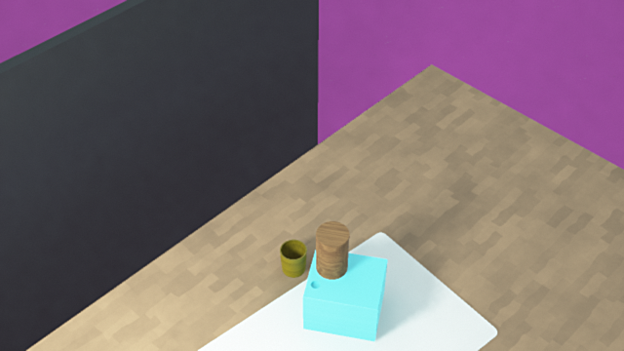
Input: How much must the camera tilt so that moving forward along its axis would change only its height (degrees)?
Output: 45 deg
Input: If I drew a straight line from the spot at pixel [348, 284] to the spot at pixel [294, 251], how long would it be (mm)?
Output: 123 millimeters
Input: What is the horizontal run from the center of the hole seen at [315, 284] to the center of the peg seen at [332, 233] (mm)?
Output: 33 millimeters
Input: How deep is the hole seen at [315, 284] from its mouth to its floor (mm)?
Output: 5 millimeters
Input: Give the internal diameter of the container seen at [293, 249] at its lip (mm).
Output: 32 millimeters
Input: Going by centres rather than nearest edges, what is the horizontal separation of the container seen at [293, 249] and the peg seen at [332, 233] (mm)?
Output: 70 millimeters
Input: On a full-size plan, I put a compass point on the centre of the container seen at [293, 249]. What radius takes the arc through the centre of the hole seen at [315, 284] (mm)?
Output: 82 millimeters
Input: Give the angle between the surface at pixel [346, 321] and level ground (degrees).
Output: 90 deg
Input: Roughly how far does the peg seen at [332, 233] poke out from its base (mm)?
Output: 62 millimeters
